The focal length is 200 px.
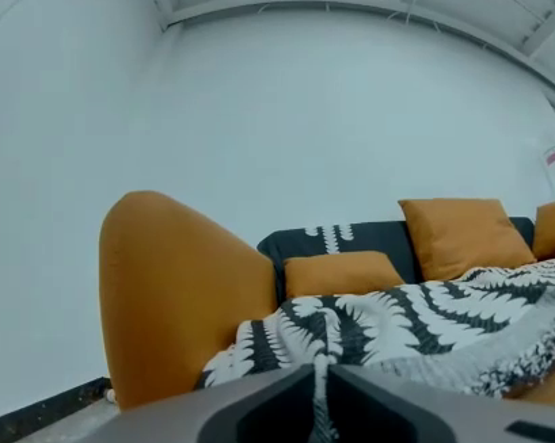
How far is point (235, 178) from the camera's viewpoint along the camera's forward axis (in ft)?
3.156

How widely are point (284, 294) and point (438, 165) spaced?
1.000 meters

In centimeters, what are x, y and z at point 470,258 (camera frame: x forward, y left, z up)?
(47.1, -61.3, -9.2)

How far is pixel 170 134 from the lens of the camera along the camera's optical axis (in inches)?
43.11

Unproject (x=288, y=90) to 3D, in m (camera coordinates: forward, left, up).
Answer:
(1.116, -0.033, 0.749)

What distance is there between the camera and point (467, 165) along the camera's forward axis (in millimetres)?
837

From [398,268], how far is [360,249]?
15.9 cm

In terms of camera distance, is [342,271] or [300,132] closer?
[342,271]

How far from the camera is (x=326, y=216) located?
85.6 centimetres

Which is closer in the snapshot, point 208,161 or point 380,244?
point 380,244

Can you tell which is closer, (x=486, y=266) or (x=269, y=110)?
(x=486, y=266)

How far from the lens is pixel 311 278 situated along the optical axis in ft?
1.789

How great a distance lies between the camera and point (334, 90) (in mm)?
1085

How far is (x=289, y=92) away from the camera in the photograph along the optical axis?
1.106 meters

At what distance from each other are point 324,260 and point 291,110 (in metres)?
0.848

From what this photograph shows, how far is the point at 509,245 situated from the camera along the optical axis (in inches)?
17.37

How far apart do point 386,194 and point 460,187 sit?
451mm

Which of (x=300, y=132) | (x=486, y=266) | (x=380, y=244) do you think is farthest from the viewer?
(x=300, y=132)

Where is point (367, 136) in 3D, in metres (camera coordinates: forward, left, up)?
(0.957, -0.427, 0.448)

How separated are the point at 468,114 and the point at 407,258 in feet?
3.841

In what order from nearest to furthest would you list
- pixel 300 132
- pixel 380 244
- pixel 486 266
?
1. pixel 486 266
2. pixel 380 244
3. pixel 300 132

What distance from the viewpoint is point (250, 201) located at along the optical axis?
36.25 inches

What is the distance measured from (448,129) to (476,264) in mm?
911
